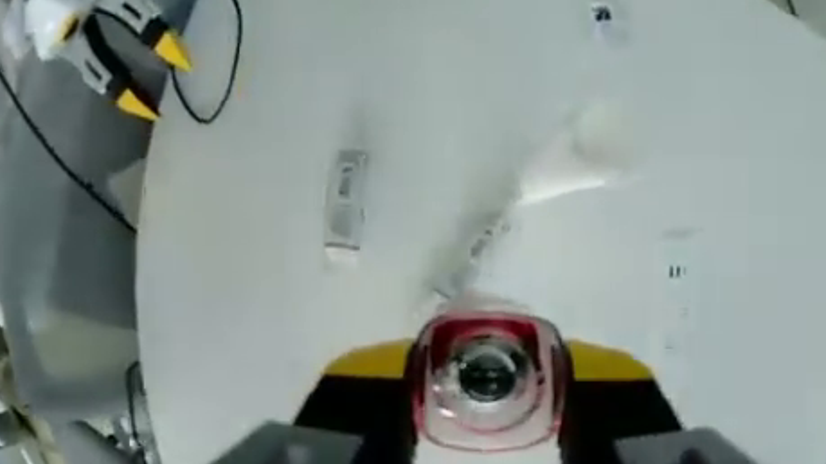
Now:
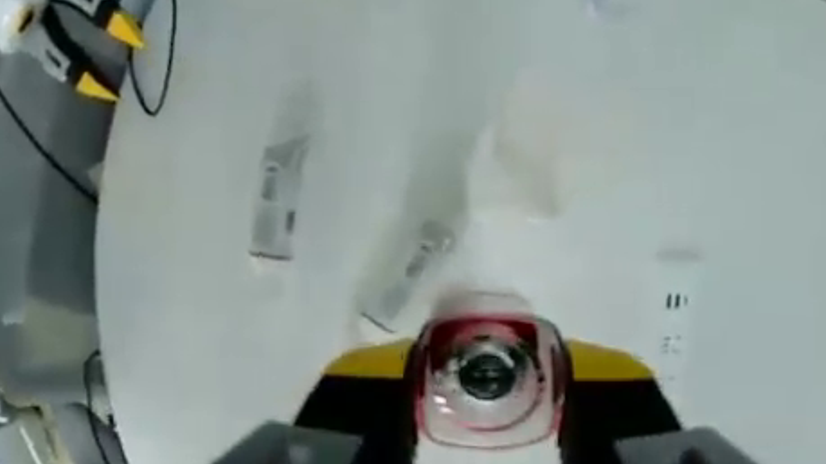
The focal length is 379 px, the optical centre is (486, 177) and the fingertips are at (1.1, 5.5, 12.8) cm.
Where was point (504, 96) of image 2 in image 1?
[534, 110]
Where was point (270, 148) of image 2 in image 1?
[343, 151]
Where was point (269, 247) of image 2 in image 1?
[347, 239]
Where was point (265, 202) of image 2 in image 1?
[342, 199]
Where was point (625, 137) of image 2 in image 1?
[630, 142]
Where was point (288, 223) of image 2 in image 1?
[361, 221]
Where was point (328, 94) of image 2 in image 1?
[385, 109]
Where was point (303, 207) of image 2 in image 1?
[370, 207]
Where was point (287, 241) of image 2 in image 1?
[360, 236]
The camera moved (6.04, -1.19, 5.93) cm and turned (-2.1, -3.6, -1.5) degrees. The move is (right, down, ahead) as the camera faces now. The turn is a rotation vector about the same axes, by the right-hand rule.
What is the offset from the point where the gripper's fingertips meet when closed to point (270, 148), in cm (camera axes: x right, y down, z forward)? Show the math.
Match in image 1: (343, 151)
Lens distortion: too large to triangulate
Depth by eye: about 24.9 cm
Right of the camera: about -16.1 cm
Down from the camera: about -2.2 cm
From the fingertips = (right, down, depth) - fingertips = (-16.1, -2.2, 24.9) - (1.1, 5.5, 12.8) = (-17.2, -7.7, 12.1) cm
Between the fingers? no
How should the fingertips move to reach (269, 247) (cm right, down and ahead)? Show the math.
Match in image 1: (347, 239)
Lens distortion: too large to triangulate
Depth by eye: about 23.6 cm
Right of the camera: about -15.6 cm
Down from the camera: about 5.0 cm
From the fingertips = (right, down, depth) - fingertips = (-15.6, 5.0, 23.6) - (1.1, 5.5, 12.8) = (-16.7, -0.5, 10.8) cm
Between the fingers? no
